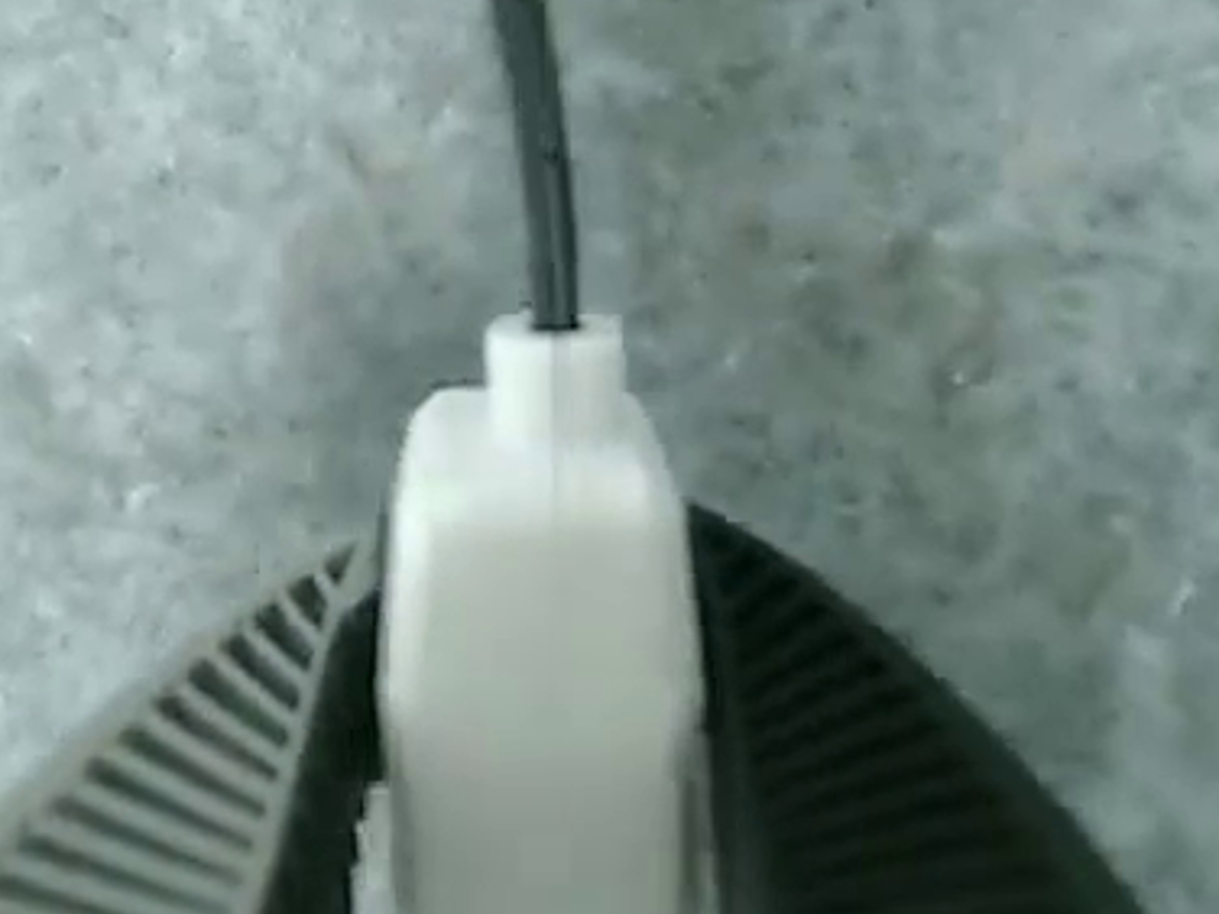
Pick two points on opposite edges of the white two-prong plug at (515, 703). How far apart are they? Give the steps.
Actual size ≈ 2.3 cm
Endpoints: (377, 703), (701, 703)
Size in pixels = 701 − 377 = 324 px
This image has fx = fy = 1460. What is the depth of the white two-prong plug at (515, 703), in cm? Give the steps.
Distance from the camera = focal length × actual size ÷ size in pixels = 1460 × 2.3 ÷ 324 = 10.4 cm
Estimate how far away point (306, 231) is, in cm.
16.2
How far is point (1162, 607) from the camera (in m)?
0.124
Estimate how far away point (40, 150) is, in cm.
18.0
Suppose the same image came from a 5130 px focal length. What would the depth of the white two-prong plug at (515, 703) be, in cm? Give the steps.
Distance from the camera = focal length × actual size ÷ size in pixels = 5130 × 2.3 ÷ 324 = 36.4 cm
